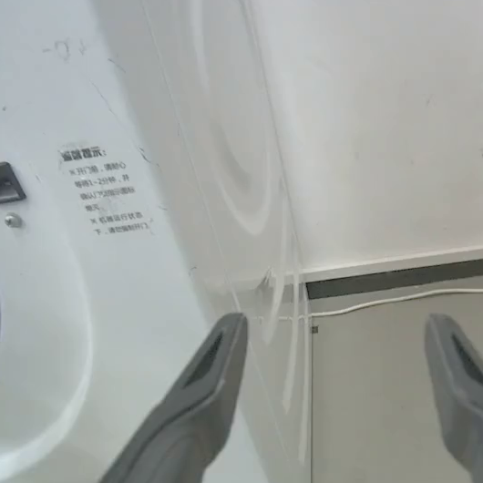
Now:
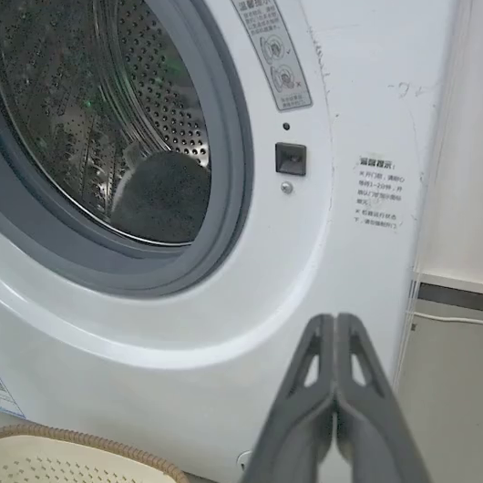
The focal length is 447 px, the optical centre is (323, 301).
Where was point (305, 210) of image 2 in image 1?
[46, 239]
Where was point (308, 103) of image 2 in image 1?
out of view
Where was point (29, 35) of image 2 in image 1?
out of view
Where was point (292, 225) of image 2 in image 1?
[46, 263]
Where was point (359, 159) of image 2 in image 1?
[60, 156]
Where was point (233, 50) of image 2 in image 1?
out of view
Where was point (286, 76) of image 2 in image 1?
out of view
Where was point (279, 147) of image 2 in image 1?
out of view
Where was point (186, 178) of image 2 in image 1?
out of view
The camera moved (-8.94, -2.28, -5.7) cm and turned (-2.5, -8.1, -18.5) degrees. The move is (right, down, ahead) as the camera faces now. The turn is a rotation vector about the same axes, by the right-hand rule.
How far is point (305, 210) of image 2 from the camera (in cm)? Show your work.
Same point in image 1: (46, 239)
Lens distortion: small
With the camera's turn undone = (46, 239) rotated by (2.5, 8.1, 18.5) degrees = (158, 154)
Shift in x = 158 - 305 = -147 px
Pixels from centre = 158 - 323 = -165 px
Depth = (focal length * move right - pixels from centre * move ahead) / shift = (447 * (-8.94) - (-165) * (-5.7)) / (-147) = (-3996.18 - 940.5) / (-147) = -4936.68 / (-147) = 33.6 cm
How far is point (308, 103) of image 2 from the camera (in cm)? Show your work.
Same point in image 1: out of view, so can't triangulate
Depth by eye ≈ 29.1 cm
